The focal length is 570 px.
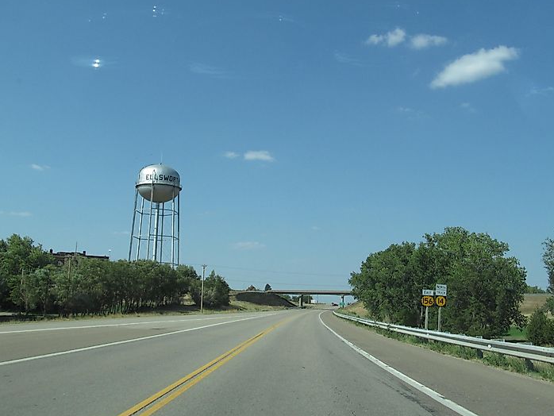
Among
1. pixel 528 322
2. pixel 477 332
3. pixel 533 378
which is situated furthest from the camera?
pixel 528 322

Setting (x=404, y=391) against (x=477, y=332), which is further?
(x=477, y=332)

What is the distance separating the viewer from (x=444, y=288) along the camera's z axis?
28179 millimetres

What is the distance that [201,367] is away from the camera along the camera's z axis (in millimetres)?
14205

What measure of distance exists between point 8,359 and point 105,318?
36.8 m

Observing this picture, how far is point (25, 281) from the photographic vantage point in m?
72.9

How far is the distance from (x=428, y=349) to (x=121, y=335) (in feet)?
43.6

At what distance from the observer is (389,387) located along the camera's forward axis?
11.8m

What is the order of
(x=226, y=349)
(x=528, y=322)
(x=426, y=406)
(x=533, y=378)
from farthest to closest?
(x=528, y=322) → (x=226, y=349) → (x=533, y=378) → (x=426, y=406)

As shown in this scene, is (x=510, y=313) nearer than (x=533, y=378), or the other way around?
(x=533, y=378)

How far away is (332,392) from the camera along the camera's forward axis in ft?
35.7

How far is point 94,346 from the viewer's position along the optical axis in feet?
61.2

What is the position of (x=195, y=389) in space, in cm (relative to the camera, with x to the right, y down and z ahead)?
(-152, 340, 1063)

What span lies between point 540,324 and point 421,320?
1197 cm

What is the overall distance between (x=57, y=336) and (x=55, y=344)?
14.2ft

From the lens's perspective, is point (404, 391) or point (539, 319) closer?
point (404, 391)

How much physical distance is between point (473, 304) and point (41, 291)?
52.3 meters

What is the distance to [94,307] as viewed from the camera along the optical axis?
8037 cm

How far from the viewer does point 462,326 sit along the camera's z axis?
169ft

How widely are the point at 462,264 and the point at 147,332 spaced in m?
40.1

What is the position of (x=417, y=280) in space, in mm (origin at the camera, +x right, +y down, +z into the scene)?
(15004, 7779, 60379)

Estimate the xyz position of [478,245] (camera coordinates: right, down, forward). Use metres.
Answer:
(26.98, 5.04, 75.17)

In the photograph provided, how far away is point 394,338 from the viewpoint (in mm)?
32517
